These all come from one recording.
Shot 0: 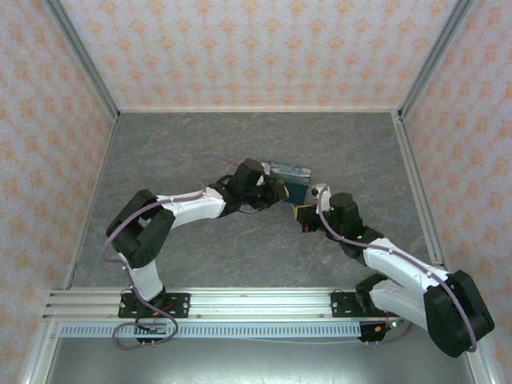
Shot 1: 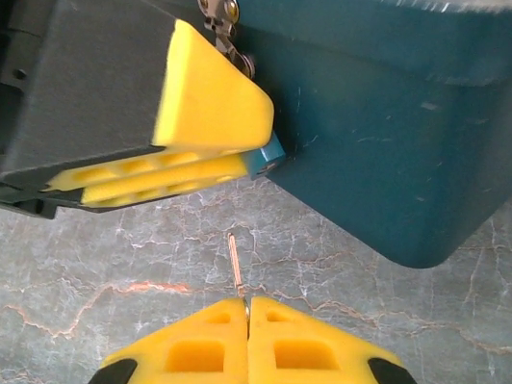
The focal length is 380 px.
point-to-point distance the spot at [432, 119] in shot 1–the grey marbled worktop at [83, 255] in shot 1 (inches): 11.1
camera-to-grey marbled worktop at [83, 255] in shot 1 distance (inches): 11.5
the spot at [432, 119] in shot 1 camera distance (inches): 3.2
